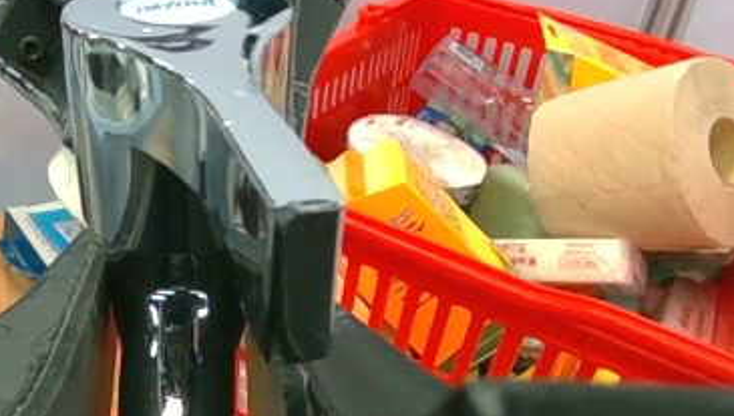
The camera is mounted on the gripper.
range to the surface at (463, 55): 74cm
the surface at (381, 47)–the surface at (718, 230) distance: 28cm
farther object (the surface at (724, 234) | the surface at (381, 47)): the surface at (381, 47)
the surface at (628, 151) ↔ the surface at (463, 55) distance: 22cm
